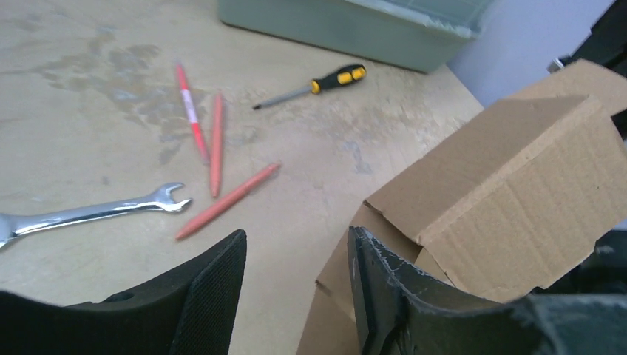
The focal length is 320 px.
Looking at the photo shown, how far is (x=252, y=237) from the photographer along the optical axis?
340mm

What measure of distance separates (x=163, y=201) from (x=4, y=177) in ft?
0.43

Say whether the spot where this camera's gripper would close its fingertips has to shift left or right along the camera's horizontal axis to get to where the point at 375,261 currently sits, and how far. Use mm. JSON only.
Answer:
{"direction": "right", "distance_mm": 27}

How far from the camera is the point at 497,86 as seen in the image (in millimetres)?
646

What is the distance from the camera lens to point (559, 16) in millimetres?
530

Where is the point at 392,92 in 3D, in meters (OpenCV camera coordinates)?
(0.126, -0.150, 0.543)

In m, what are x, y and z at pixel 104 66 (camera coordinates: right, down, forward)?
(-0.248, -0.132, 0.364)

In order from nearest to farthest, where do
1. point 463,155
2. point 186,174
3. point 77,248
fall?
1. point 463,155
2. point 77,248
3. point 186,174

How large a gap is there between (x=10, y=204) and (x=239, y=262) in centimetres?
27.3

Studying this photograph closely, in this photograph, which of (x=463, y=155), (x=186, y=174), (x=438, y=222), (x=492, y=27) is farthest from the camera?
(x=492, y=27)

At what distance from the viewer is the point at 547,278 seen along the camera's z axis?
0.409 ft

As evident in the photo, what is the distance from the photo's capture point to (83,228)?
0.934ft

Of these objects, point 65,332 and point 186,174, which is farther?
point 186,174

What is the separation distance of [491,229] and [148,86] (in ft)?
1.28

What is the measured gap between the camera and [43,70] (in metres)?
0.34

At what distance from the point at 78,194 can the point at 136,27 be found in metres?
0.24

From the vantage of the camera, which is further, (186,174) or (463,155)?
(186,174)

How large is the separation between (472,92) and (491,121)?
61.4 centimetres

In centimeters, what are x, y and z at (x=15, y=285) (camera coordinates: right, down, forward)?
(-24.1, 8.4, 25.0)

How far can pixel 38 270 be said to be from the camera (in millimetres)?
260

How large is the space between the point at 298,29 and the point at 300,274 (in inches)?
13.95

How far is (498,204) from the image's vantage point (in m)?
0.12

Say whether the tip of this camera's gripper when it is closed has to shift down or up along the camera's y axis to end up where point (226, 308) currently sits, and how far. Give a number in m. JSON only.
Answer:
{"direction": "down", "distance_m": 0.022}

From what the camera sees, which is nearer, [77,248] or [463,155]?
[463,155]

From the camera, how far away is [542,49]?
1.856 ft

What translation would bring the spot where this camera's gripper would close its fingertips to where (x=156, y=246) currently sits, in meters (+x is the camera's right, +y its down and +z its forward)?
(-0.146, 0.039, 0.152)

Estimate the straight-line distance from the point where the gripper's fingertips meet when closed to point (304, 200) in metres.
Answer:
0.24
